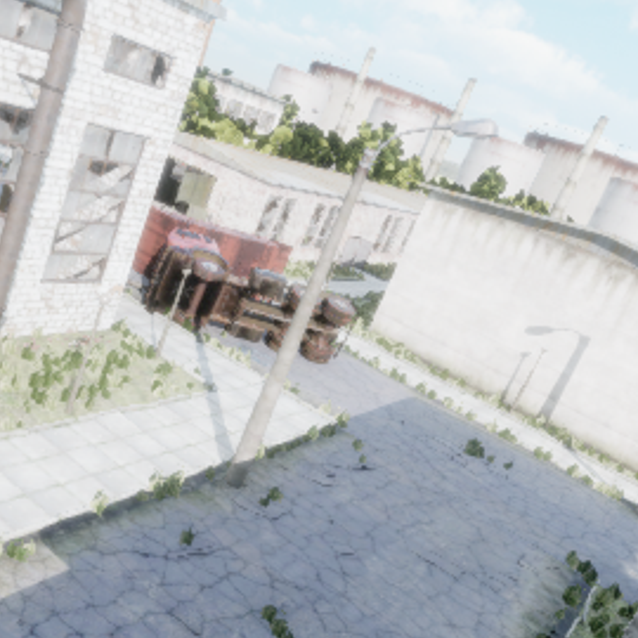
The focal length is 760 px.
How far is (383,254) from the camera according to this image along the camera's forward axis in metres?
64.9

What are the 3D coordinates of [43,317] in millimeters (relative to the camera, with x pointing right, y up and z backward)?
(-8880, 39, -23129)

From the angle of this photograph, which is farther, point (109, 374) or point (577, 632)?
point (109, 374)

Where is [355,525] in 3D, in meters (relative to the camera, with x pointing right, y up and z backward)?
(0.82, -5.45, -20.17)

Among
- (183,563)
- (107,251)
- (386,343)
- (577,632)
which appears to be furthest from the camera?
(386,343)

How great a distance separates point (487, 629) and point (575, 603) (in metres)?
3.93

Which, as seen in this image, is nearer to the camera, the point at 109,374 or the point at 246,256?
the point at 109,374

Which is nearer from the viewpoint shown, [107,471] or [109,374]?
[107,471]

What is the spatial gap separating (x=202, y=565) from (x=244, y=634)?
6.35 feet

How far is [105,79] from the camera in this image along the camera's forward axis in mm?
21067

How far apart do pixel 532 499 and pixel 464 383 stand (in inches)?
430

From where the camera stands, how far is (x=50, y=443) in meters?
17.5

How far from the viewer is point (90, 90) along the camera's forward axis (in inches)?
819

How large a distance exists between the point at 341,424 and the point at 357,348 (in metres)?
11.0

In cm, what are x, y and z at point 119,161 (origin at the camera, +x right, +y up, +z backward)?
(-638, 495, -2323)

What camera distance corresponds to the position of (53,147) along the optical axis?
20.5 m

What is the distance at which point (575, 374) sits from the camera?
3644 cm

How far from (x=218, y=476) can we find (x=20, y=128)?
16447 millimetres

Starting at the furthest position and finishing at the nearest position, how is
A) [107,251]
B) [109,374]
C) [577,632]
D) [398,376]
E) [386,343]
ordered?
1. [386,343]
2. [398,376]
3. [107,251]
4. [109,374]
5. [577,632]

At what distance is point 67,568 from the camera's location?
13677 millimetres

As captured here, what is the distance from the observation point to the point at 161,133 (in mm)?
24144

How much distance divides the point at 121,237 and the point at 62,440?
8905mm

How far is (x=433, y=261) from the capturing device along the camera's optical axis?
39.1m
